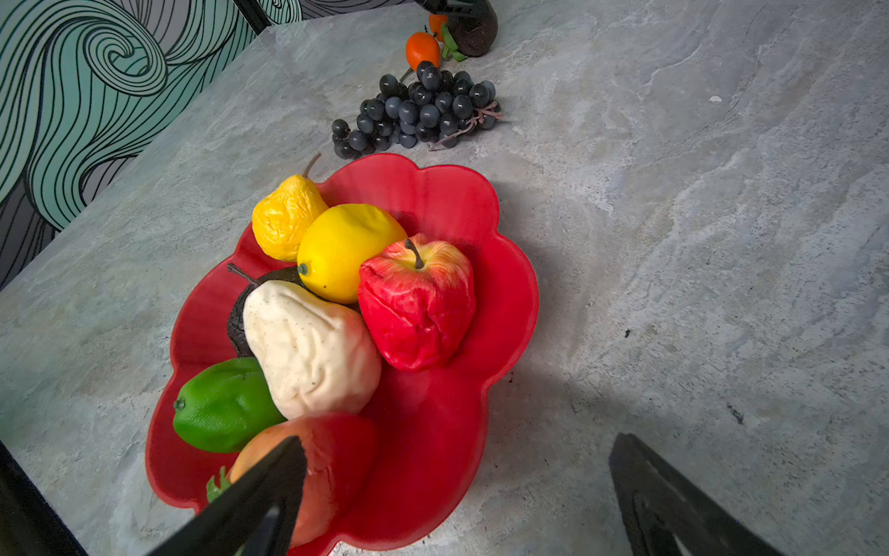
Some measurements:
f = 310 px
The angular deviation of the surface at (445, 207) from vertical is 42°.
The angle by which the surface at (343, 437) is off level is 77°.
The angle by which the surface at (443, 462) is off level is 45°.
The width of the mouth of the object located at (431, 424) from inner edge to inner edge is 9 inches.
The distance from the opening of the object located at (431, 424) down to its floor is 2 inches.
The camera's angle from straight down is 35°.
